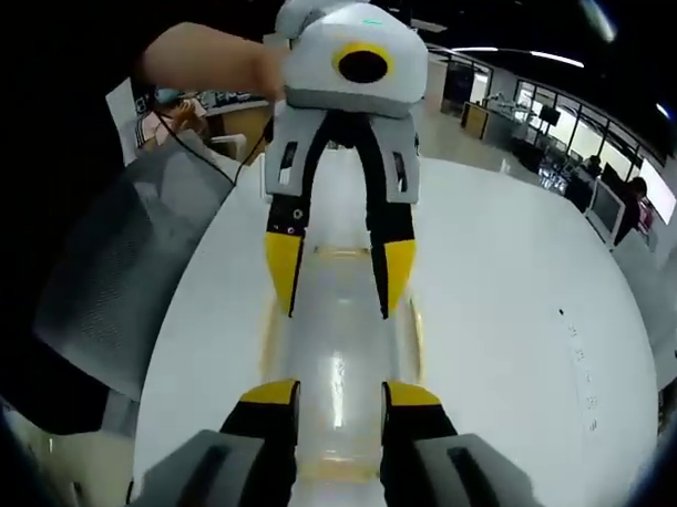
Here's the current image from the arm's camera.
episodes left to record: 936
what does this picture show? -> two grippers with yellow-tipped fingers face each other over a clear plastic container on a white table in an office.
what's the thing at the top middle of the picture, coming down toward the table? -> it's a grey and black gripper with yellow-tipped fingers.
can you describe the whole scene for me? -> a clear plastic container with yellowish clips sits on a white table between two grippers, with someone's arm reaching in by the far one. behind the table is an office with people at desks, monitors and bright windows on the right. there's a grey mesh chair back on the left.
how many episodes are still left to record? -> 936 episodes
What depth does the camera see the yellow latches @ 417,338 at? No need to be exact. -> Approx. 23 cm
